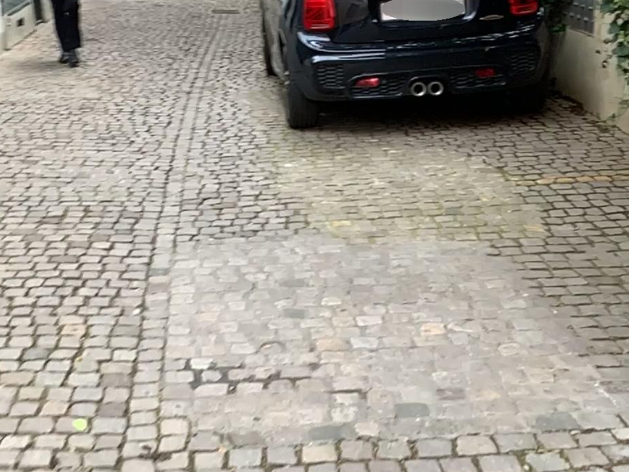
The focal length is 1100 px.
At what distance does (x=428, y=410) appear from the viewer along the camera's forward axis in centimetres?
323

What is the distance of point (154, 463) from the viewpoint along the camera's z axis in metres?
2.97

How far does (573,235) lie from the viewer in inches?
188

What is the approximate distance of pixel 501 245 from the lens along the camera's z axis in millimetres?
4669

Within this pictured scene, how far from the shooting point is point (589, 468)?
2904 millimetres

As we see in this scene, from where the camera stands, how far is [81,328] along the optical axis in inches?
152

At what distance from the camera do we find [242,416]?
3.22 meters

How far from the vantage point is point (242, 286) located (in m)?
4.24

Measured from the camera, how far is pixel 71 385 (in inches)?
135
